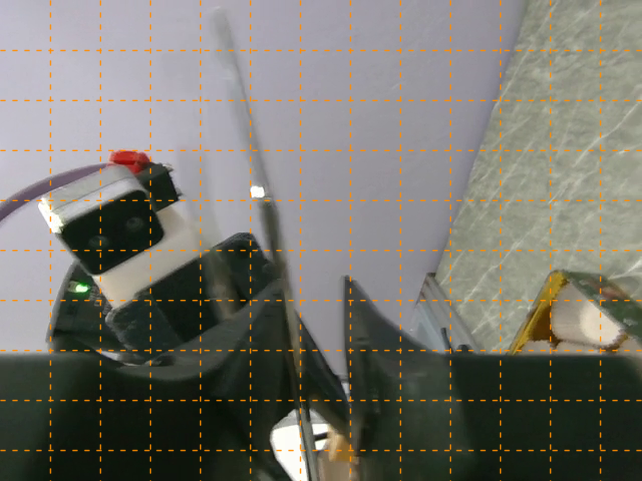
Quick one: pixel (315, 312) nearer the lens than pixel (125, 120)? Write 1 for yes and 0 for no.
0
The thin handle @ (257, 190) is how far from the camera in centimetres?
69.0
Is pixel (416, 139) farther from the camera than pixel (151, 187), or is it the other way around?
pixel (416, 139)
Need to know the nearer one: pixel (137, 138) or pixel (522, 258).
pixel (522, 258)
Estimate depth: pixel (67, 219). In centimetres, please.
17.0
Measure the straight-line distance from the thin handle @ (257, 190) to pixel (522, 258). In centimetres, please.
43.4
